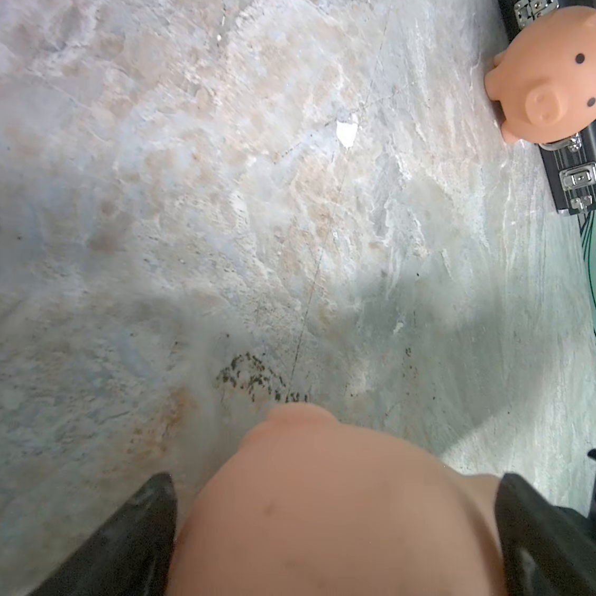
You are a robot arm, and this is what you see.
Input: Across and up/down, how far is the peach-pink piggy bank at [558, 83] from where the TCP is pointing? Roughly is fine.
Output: right by 20 cm, up by 10 cm
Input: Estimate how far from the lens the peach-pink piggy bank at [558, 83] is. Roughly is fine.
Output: 31 cm
